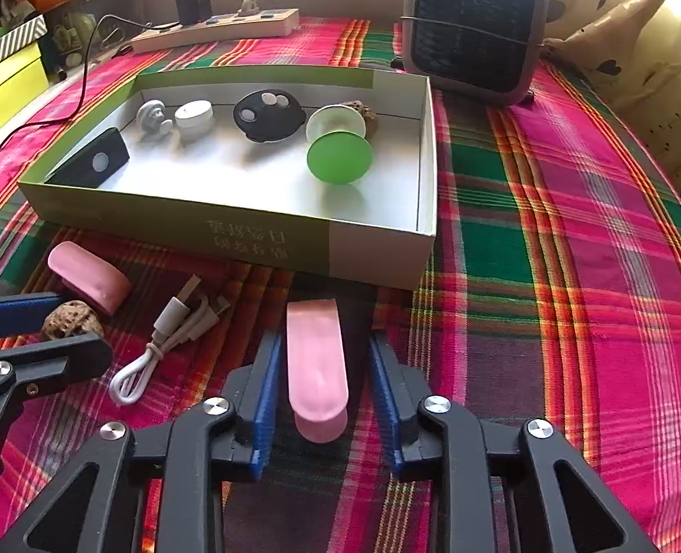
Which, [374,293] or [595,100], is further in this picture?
[595,100]

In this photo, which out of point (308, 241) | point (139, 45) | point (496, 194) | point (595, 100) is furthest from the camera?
point (139, 45)

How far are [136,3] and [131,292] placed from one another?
69.2cm

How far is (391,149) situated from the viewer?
20.2cm

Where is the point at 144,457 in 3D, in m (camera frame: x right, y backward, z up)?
(-0.044, -0.063, -0.043)

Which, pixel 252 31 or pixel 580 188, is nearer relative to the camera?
pixel 580 188

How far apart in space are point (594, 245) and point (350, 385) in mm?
163

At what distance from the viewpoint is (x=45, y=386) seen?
8.2 centimetres

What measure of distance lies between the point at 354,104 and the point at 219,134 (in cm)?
9.6

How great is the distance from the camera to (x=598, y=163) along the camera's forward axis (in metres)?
0.217

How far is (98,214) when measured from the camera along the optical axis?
14.5 cm

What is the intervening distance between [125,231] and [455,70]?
0.266 m

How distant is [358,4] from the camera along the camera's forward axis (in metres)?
0.441

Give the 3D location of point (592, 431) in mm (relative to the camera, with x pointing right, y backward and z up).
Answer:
(107, -107, -67)

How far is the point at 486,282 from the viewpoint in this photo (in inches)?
5.91

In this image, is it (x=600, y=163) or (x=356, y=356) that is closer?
(x=356, y=356)

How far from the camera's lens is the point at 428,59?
0.238 meters

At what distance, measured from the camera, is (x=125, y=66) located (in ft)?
1.138

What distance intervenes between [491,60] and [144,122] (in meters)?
0.272

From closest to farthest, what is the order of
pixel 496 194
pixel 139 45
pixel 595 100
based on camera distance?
pixel 496 194 < pixel 595 100 < pixel 139 45

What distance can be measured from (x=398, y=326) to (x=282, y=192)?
0.094m

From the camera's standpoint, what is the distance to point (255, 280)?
0.149 m

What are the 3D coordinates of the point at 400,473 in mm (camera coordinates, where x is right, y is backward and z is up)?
(14, -70, -46)
